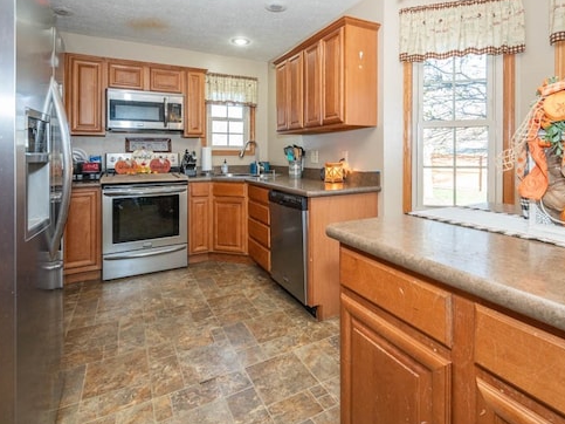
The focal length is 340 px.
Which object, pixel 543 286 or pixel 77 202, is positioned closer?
pixel 543 286

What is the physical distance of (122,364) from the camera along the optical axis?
2005 mm

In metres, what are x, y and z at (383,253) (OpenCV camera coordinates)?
(0.27, 0.11, 0.89)

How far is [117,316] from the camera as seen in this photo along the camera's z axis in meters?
2.61

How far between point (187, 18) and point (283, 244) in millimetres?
2317

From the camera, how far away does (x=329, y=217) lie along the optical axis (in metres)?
2.51

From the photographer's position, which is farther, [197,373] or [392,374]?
[197,373]

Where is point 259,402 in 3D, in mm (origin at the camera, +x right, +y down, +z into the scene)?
(-107, 915, 1667)

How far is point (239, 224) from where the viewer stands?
3.70 meters

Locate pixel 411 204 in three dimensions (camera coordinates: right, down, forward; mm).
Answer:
(1027, -62, 2618)

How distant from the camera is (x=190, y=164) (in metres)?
4.10

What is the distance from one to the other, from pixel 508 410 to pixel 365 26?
2.62 meters

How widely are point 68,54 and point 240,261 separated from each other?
2.74 metres

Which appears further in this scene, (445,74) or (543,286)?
(445,74)

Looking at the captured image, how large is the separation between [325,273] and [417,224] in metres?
1.45

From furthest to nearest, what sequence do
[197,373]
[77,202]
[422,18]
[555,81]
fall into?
[77,202], [422,18], [197,373], [555,81]

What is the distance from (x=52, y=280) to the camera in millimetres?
1417

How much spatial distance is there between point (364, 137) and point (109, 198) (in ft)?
7.81

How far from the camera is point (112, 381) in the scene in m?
1.86

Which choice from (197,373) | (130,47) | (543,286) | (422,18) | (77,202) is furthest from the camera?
(130,47)

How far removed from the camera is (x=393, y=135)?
2.60 metres

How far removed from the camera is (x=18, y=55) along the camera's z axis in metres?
0.98

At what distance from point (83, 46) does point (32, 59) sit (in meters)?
3.12
